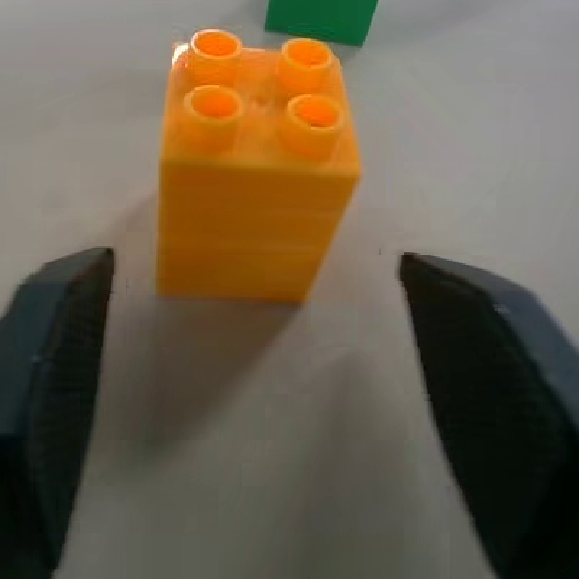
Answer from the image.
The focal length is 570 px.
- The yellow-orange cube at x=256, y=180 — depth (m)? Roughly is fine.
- 0.09 meters
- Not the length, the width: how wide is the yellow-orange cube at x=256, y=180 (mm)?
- 30 millimeters
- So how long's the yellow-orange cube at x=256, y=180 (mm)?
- 46 millimeters
